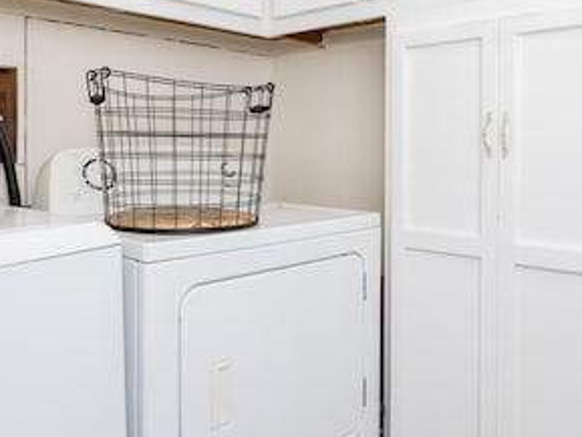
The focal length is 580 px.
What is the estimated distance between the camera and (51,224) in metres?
1.19

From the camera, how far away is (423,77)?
65.5 inches

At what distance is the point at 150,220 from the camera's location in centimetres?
154

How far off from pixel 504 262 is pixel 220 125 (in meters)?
1.29

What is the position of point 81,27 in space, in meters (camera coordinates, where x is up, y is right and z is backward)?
(0.64, -0.69, -1.91)

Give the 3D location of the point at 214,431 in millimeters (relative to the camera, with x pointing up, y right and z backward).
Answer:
(-492, -176, -1466)

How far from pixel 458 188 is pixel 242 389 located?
0.78 metres

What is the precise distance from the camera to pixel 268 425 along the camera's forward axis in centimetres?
159

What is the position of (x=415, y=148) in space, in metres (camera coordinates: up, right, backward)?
(0.21, 0.37, -1.72)

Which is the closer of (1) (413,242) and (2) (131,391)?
(2) (131,391)

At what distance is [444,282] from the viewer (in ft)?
5.57

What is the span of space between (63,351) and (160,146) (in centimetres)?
113

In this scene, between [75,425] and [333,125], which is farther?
[333,125]

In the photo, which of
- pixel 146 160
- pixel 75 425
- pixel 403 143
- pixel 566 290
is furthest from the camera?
pixel 146 160

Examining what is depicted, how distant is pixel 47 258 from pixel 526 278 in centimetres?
114

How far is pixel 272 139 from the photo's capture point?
252 cm

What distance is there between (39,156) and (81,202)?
25 centimetres

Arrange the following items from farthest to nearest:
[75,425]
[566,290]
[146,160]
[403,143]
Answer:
[146,160] > [403,143] > [566,290] > [75,425]

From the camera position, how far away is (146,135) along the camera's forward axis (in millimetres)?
2097

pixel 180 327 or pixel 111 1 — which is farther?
pixel 111 1

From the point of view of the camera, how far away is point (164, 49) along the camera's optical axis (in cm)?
213

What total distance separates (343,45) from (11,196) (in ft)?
4.23

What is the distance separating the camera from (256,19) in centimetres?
202
